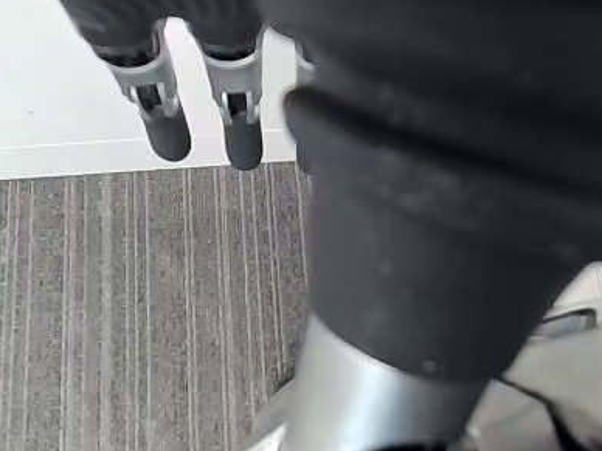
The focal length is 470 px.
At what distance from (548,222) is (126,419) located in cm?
61.1

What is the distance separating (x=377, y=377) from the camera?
6.7cm

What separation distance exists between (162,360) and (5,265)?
0.759ft

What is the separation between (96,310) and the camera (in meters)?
0.589

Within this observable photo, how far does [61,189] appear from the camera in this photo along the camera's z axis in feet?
2.027

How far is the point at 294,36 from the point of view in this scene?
2.30 inches

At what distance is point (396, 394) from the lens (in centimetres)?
6.7

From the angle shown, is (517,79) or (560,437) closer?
(517,79)

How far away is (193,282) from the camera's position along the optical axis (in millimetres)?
601

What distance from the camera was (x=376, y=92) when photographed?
0.174 ft

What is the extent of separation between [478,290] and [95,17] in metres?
0.096

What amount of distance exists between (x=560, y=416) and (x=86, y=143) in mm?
566

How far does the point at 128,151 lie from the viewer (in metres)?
0.583

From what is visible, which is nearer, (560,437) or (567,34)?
(567,34)

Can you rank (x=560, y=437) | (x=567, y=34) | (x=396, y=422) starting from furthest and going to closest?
(x=560, y=437) > (x=396, y=422) > (x=567, y=34)

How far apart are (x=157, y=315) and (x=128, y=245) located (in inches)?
3.86

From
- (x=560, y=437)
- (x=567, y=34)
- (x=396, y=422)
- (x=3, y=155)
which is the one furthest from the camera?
(x=3, y=155)

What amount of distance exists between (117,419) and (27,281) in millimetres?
205

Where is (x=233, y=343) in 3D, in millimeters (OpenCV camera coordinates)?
(-84, 146, 588)

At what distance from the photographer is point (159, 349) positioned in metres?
0.583

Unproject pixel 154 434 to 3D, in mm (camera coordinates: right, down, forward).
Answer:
(-174, 248, 563)

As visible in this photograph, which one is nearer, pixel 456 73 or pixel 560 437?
pixel 456 73

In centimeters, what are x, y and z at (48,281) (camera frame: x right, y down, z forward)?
(-31.5, 6.9, 59.4)
